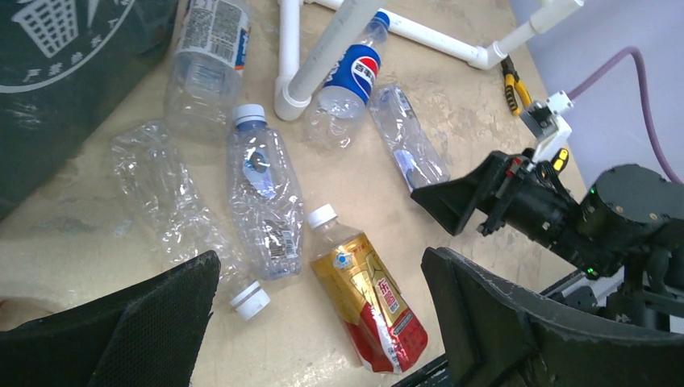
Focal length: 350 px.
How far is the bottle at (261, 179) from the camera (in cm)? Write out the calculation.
True size ≈ 17.9 cm
Opposite edges: (246, 105), (281, 276)
Size in the image = √((281 - 246)² + (276 - 105)²) = 175 px
Depth = focal length × true size / size in the image = 350 × 17.9 / 175 = 35.8 cm
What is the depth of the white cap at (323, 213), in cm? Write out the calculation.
True size ≈ 2.9 cm
Opposite edges: (308, 222), (333, 209)
Size in the image = √((333 - 308)² + (222 - 209)²) = 28 px
Depth = focal length × true size / size in the image = 350 × 2.9 / 28 = 36.2 cm
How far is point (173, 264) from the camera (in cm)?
31.3
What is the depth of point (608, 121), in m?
0.688
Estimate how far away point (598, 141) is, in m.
0.709
